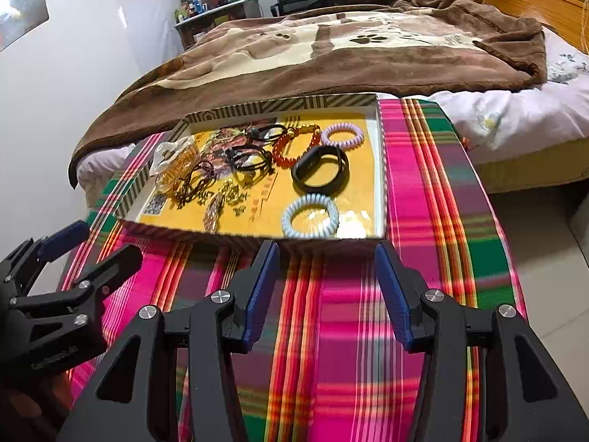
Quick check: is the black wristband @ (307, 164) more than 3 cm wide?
Yep.

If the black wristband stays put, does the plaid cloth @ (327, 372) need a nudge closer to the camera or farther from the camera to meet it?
farther

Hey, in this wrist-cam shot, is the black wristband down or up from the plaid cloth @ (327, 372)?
up

